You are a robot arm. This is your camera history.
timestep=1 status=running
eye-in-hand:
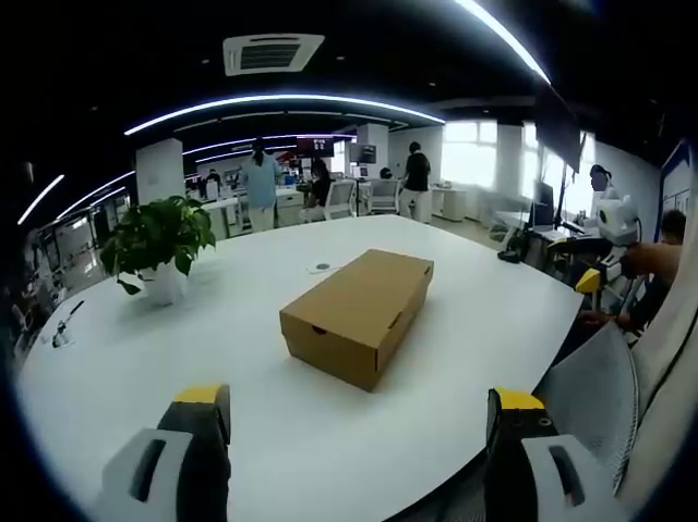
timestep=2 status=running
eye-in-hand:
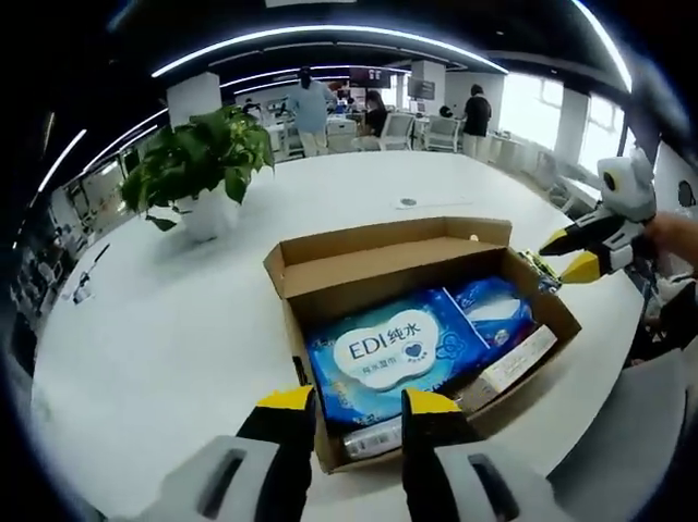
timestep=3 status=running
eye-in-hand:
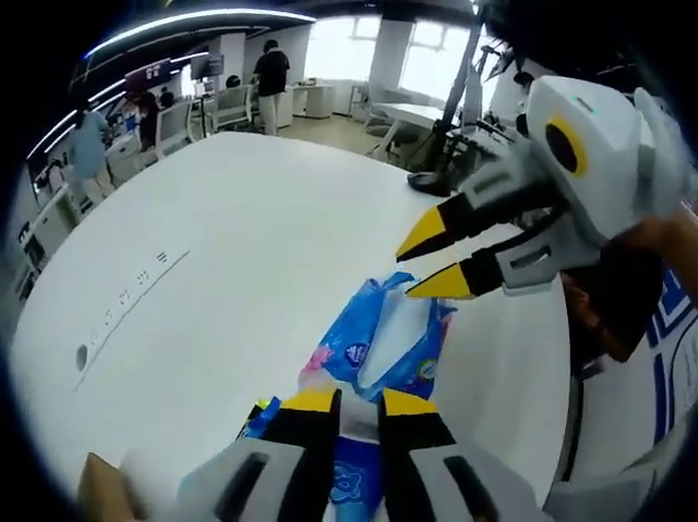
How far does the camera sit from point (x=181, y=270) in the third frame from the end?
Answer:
420 millimetres
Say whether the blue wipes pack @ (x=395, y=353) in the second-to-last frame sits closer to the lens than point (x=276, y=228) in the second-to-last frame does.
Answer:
Yes
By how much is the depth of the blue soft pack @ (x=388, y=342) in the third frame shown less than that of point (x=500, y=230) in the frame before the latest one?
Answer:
123 millimetres
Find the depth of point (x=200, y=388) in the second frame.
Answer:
214 millimetres
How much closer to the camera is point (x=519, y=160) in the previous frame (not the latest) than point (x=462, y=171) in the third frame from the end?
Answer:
1079 millimetres
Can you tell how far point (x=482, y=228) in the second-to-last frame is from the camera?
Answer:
318 millimetres
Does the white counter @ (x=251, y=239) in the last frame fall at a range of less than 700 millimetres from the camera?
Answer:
Yes
